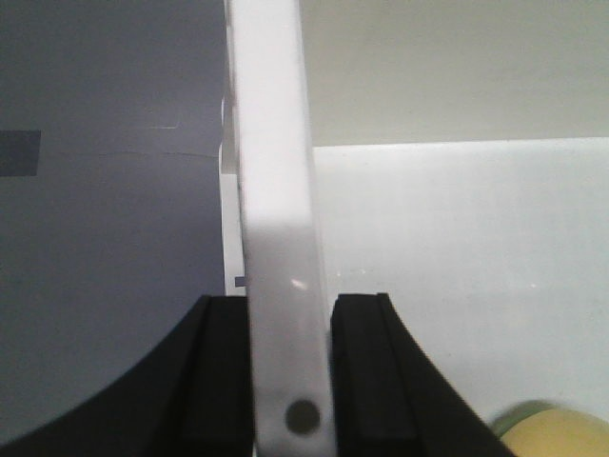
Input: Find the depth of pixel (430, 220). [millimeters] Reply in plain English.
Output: Relative to the camera, pixel (430, 220) sits at a depth of 341 millimeters.
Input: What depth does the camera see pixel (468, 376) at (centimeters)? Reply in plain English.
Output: Pixel (468, 376) is at a depth of 31.9 centimeters.
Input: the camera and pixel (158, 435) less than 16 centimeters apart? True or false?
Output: true
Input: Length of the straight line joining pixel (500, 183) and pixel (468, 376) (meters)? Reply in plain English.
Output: Measured in 3D, the distance from pixel (500, 183) to pixel (468, 376) is 0.142 meters.
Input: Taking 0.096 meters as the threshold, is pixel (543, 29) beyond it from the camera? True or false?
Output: true
